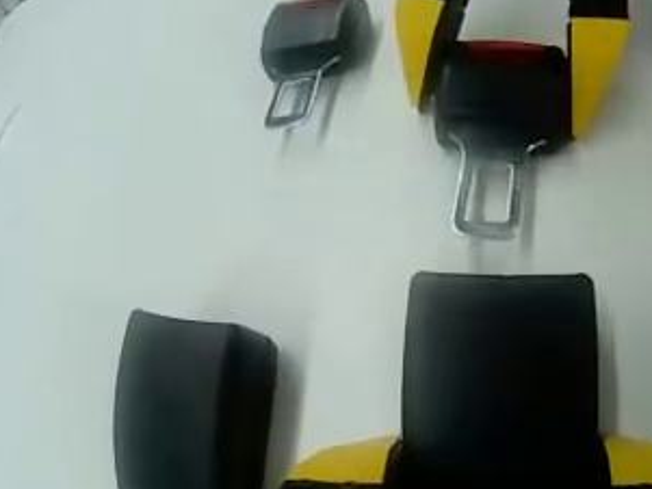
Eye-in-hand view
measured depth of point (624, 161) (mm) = 141
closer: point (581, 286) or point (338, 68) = point (581, 286)
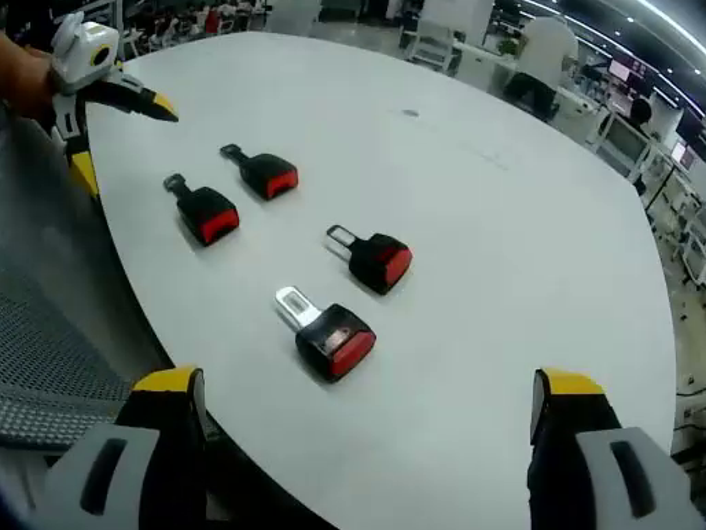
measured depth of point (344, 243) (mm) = 280
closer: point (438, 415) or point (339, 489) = point (339, 489)
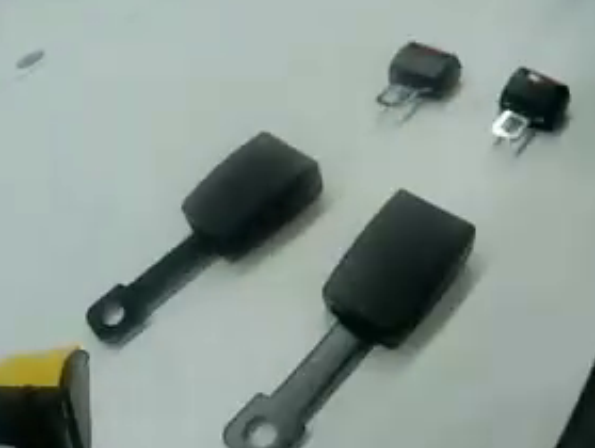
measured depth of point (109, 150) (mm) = 293
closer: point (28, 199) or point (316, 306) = point (316, 306)
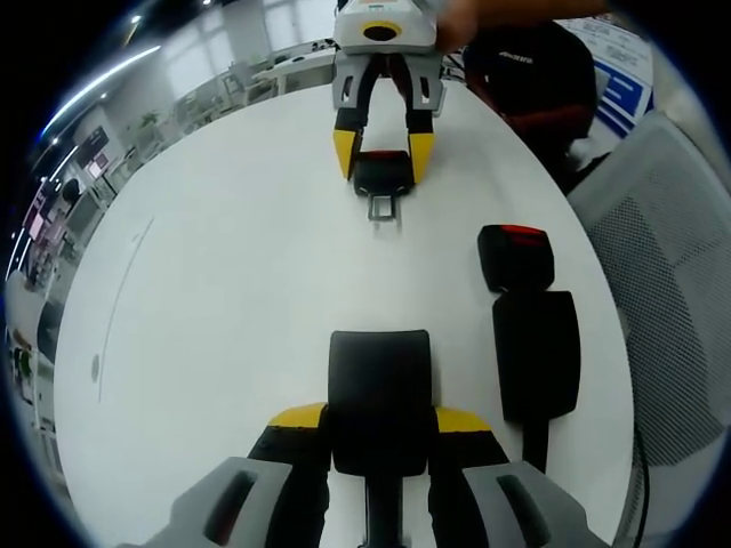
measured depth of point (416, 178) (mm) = 196
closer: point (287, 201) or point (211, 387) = point (211, 387)
